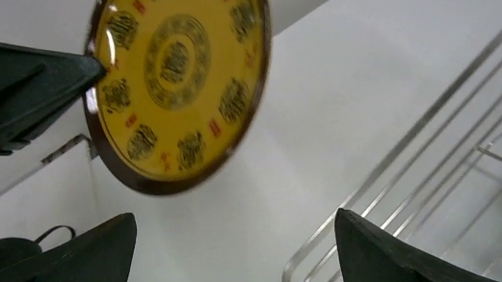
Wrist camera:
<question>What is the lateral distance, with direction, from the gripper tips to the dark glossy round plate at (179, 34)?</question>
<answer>The left-right offset of the dark glossy round plate at (179, 34) with respect to the end effector is 33 mm to the left.</answer>
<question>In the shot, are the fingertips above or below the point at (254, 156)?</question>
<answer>The fingertips appear below the point at (254, 156) in the shot.</answer>
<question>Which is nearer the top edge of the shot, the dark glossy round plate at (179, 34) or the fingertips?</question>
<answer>The dark glossy round plate at (179, 34) is closer to the top edge than the fingertips.</answer>
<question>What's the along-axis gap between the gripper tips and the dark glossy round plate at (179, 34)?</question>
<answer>The approach-axis offset between the TCP and the dark glossy round plate at (179, 34) is 116 mm.</answer>
